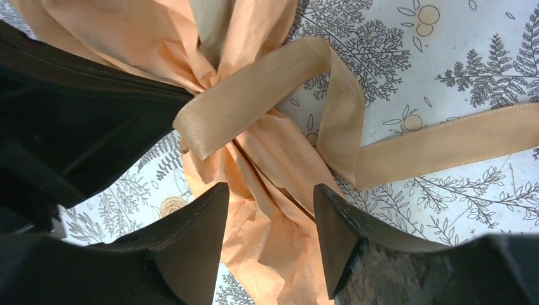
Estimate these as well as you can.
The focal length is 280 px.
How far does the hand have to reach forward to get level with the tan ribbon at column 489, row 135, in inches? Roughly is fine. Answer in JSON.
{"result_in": 1}

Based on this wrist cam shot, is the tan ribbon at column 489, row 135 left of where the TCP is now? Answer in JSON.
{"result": false}

